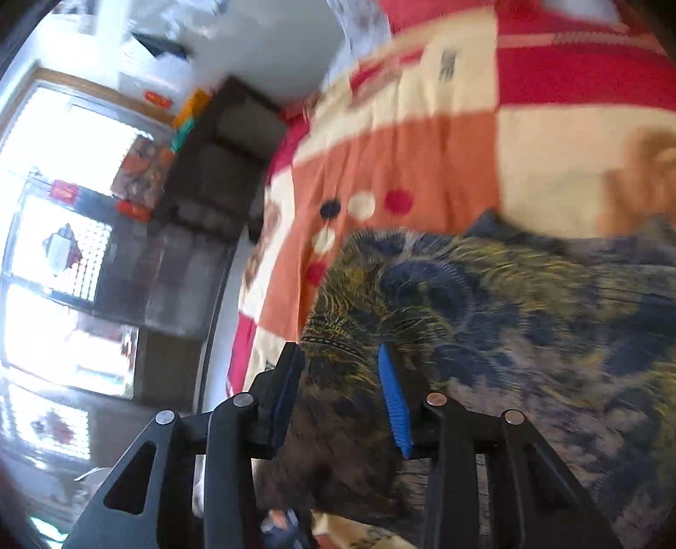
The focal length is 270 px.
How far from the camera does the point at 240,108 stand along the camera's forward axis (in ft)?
4.902

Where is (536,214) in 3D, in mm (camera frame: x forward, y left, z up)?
(138, -133, 41)

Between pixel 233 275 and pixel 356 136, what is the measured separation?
2026mm

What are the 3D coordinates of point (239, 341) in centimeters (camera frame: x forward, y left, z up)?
(41.9, 16.7, -11.4)

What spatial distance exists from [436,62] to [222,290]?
232.9 centimetres

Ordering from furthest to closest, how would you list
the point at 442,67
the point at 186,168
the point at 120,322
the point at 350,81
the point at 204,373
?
the point at 204,373, the point at 120,322, the point at 186,168, the point at 350,81, the point at 442,67

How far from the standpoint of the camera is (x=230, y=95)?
1.270 metres

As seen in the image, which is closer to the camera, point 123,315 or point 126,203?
point 126,203

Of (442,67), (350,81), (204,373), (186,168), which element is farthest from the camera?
(204,373)

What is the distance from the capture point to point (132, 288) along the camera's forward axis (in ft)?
5.558

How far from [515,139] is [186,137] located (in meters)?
1.593

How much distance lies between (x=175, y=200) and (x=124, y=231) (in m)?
0.843

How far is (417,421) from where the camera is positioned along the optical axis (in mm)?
71

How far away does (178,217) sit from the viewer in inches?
71.07

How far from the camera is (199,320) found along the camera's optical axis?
2132 mm

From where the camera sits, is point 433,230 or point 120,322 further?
point 120,322

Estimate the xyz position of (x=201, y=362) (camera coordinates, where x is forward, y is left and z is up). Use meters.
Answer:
(2.172, 1.291, -0.826)

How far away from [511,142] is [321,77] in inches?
57.69

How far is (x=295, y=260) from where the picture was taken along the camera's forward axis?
336mm

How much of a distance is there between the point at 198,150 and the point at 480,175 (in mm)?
1580

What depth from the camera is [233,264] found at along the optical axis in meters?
2.145

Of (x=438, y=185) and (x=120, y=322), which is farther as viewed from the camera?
(x=120, y=322)

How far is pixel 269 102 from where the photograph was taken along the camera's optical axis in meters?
1.475
